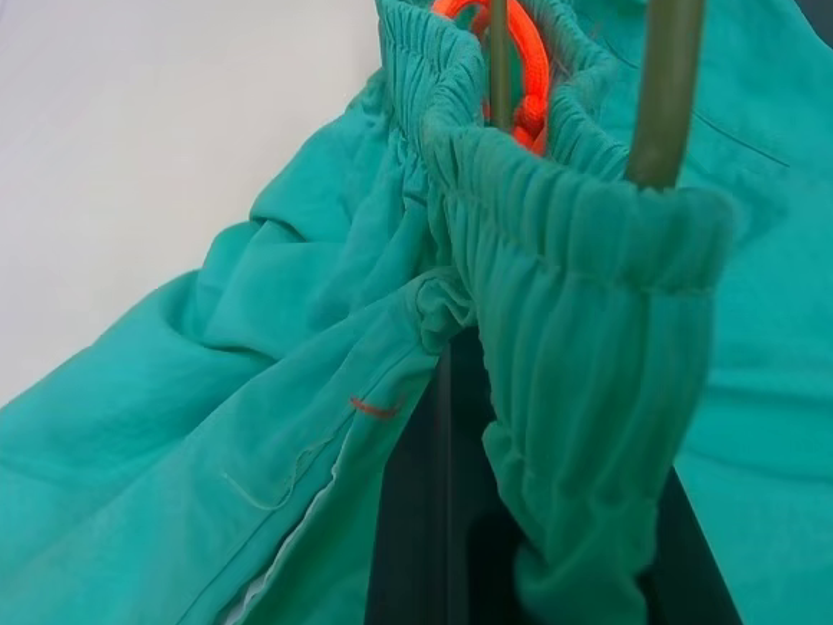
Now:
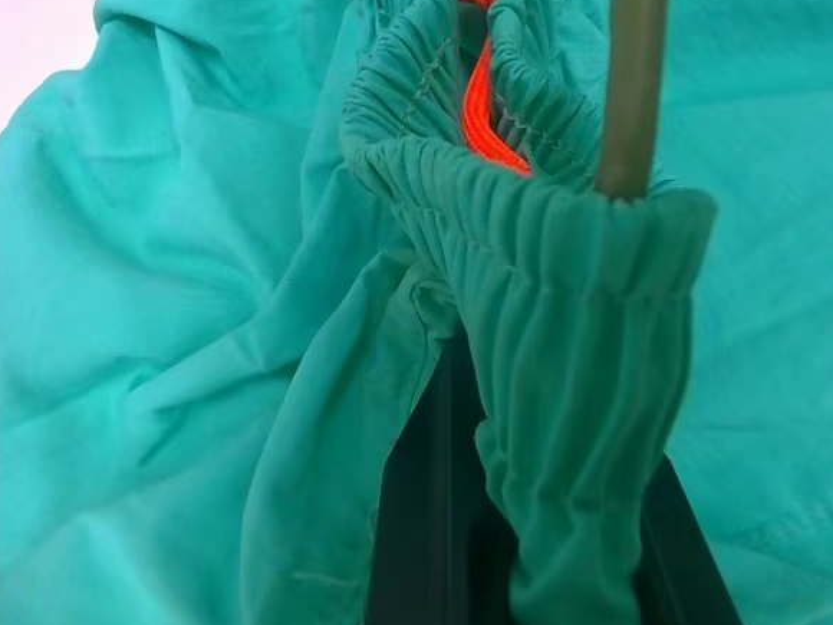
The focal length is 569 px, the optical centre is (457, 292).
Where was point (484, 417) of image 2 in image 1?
on the gripper
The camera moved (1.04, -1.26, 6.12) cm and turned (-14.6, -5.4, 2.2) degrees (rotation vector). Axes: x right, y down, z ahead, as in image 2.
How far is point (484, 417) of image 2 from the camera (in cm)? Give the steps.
In image 1: it moves with the camera, so can't triangulate
Depth ≈ 6.4 cm
